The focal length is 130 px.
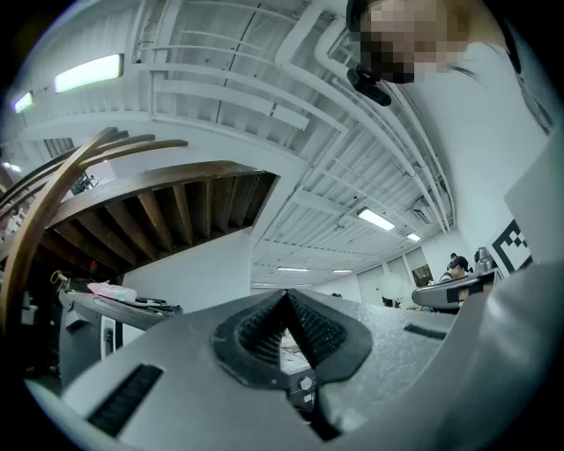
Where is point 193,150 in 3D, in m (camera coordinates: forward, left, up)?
(1.015, 0.838, 0.698)

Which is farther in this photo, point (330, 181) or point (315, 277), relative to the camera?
point (315, 277)

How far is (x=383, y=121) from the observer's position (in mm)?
1043

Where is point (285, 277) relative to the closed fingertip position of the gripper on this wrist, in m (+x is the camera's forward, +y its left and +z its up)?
(5.558, -0.084, -2.283)

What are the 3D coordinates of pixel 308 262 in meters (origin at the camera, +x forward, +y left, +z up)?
(4.749, -0.952, -1.421)

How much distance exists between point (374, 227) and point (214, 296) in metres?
3.198

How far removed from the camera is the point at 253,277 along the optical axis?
5.558m

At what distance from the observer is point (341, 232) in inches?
120.11

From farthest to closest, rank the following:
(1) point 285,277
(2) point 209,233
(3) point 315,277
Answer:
(3) point 315,277, (1) point 285,277, (2) point 209,233

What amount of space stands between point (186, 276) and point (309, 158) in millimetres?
2158

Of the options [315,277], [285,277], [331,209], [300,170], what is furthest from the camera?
[315,277]

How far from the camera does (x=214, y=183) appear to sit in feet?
4.052

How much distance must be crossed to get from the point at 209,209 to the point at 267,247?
7.145 ft

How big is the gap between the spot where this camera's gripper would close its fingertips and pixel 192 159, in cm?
133.4

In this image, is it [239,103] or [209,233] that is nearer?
[239,103]

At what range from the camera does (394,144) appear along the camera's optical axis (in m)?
0.935

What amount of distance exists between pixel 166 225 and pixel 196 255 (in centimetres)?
66.9

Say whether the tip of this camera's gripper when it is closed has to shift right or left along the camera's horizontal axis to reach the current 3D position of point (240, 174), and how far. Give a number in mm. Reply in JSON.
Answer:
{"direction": "left", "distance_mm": 404}

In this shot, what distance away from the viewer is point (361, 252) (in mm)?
4381

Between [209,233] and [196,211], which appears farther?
[209,233]

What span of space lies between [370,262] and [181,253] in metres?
6.665

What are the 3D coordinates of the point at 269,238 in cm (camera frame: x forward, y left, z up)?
(310.5, 32.4, -32.6)

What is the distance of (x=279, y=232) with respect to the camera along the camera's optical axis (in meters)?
2.928

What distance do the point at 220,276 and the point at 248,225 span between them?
979mm

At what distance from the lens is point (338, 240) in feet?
11.248

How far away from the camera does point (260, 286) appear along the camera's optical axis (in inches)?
257.93

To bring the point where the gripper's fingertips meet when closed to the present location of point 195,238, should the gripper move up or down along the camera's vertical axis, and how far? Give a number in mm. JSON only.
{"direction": "down", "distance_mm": 157}
